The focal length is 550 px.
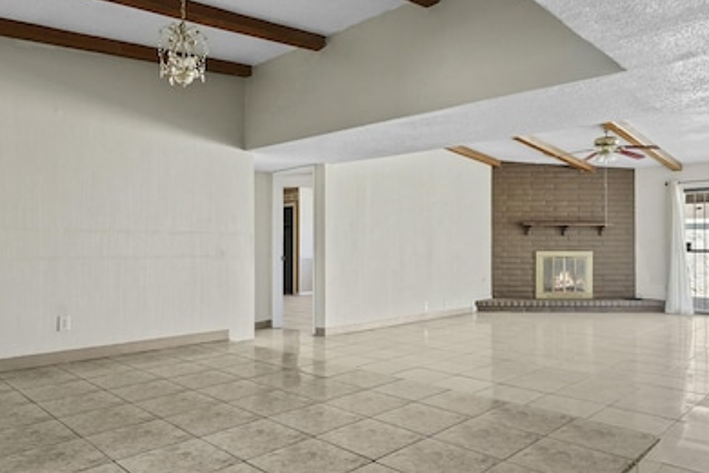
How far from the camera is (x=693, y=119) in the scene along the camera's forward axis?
6.36 metres

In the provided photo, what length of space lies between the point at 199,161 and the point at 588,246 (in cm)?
747

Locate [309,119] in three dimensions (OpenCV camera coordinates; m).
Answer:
(-0.42, -1.11, 5.23)

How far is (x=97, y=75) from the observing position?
5.15 meters

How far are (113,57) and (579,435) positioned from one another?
5051 mm

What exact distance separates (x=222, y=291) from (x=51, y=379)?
2.00 m

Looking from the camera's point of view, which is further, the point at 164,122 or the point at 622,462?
the point at 164,122

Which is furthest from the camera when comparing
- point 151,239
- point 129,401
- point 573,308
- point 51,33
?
point 573,308

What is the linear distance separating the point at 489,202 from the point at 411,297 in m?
2.87

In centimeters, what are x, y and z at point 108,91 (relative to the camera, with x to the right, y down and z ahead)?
(-233, -137, 521)

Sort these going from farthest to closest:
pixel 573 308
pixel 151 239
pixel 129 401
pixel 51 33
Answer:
1. pixel 573 308
2. pixel 151 239
3. pixel 51 33
4. pixel 129 401

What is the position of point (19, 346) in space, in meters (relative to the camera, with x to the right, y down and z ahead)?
(-2.86, 0.94, 4.70)

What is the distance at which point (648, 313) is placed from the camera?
939cm

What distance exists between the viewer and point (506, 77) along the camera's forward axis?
3755mm

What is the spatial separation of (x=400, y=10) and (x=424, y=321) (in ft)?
16.7

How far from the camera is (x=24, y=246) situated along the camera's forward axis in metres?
4.72

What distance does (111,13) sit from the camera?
4389 mm

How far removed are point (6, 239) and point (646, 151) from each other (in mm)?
8145

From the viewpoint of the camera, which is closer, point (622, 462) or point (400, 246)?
point (622, 462)

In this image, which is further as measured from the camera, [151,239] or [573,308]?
[573,308]

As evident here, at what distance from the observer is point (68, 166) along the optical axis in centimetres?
496

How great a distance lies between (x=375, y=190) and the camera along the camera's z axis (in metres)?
7.70

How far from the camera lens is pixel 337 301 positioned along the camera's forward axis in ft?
23.2
